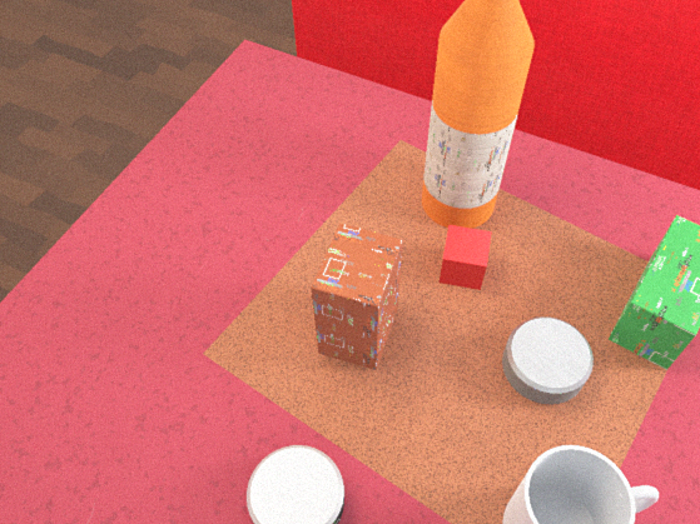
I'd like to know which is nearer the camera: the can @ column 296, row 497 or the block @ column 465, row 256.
the can
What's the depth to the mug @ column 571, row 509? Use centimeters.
around 61.2 cm
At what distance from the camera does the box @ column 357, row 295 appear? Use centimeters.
around 60.1 cm
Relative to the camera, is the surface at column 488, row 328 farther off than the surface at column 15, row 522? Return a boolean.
true
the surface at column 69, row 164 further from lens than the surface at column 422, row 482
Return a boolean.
true
